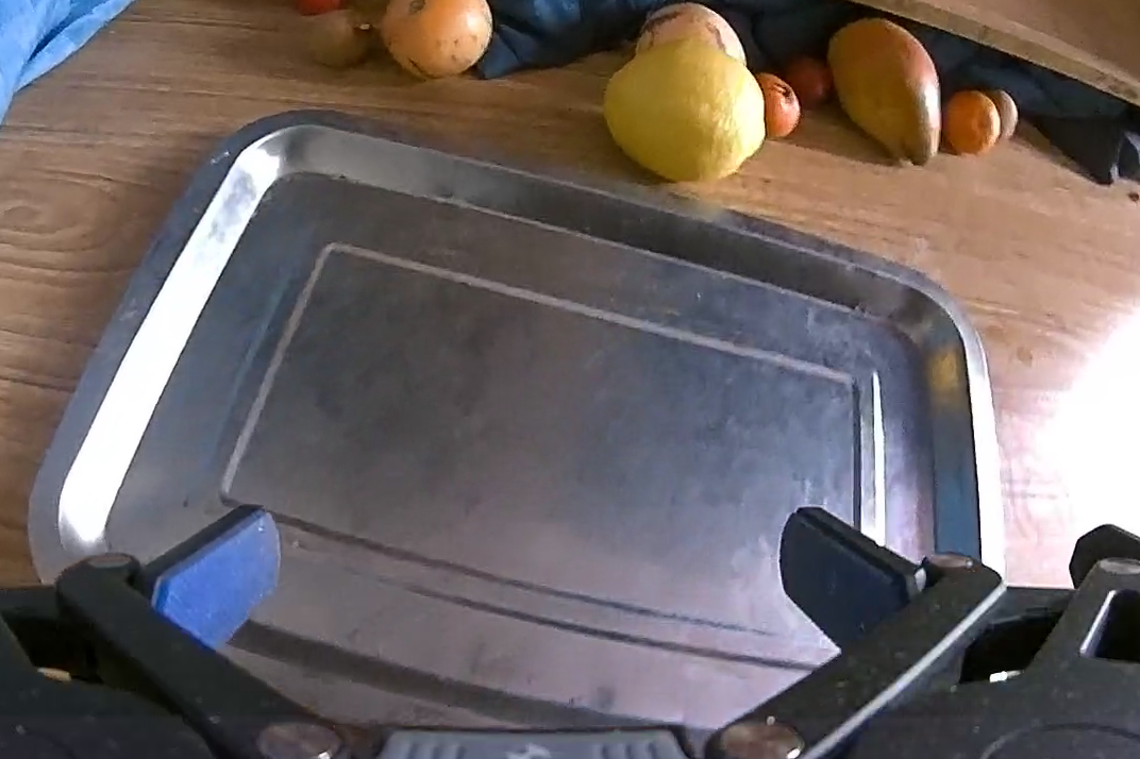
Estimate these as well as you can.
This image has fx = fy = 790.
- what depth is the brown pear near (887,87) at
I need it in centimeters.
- around 35.1cm
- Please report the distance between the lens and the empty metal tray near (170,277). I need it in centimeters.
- around 26.5cm
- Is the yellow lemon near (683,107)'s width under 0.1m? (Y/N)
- Y
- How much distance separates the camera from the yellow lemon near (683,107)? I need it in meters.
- around 0.308m
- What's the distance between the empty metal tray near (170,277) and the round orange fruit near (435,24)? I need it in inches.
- around 6.3in
